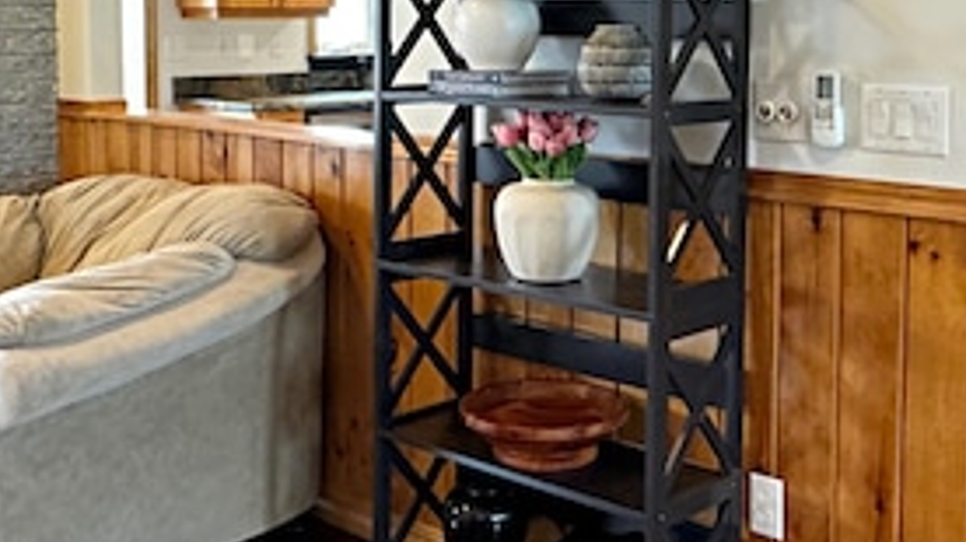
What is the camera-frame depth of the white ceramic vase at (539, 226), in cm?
253.5
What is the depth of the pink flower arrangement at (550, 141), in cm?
257.1
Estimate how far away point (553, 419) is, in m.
2.574
